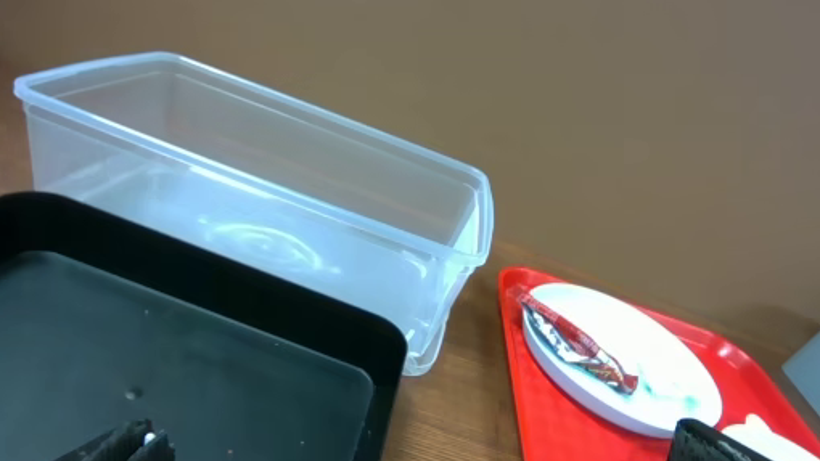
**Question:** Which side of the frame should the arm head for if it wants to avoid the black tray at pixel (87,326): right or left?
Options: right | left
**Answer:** right

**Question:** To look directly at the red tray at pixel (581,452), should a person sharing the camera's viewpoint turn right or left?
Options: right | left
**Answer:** right

